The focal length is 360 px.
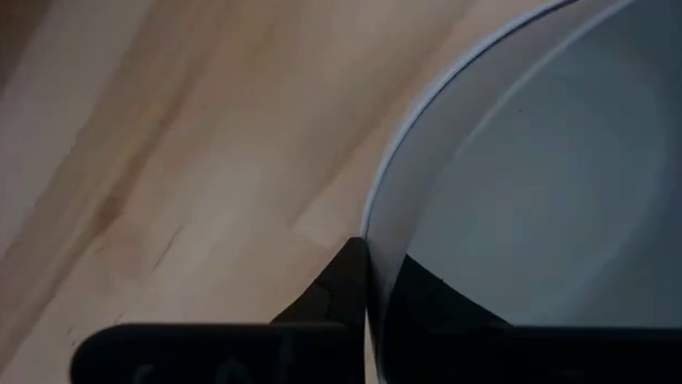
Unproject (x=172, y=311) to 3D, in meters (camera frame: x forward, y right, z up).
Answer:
(0.164, -0.079, -0.056)

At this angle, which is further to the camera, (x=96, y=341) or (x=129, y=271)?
(x=129, y=271)

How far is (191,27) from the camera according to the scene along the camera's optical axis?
0.404 feet

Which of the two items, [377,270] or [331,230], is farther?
[331,230]

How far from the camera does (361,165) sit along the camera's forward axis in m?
0.155

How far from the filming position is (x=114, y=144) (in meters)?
0.132

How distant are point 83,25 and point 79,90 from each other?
0.070 feet

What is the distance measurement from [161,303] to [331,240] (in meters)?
0.084

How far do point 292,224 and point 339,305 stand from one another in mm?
97

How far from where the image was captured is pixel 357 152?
0.152 m

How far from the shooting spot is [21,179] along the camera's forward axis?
0.428 feet

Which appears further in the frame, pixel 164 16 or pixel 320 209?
pixel 320 209

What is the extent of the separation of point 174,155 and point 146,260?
50 mm

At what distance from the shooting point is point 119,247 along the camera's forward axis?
0.147 meters

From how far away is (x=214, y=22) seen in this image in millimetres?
124

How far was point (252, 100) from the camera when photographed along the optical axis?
136mm

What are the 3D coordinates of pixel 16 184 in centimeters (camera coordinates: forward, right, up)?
(13.1, -12.1, 0.3)

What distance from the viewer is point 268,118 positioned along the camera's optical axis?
0.459 feet

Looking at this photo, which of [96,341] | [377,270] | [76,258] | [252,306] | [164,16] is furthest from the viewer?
[252,306]

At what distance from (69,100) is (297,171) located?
8.5cm

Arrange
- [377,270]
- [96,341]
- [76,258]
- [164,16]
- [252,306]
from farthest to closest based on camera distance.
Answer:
[252,306] → [76,258] → [164,16] → [377,270] → [96,341]

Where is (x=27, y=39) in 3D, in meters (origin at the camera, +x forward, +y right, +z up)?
(0.115, -0.102, 0.050)

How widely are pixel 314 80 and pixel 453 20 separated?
6.0 cm
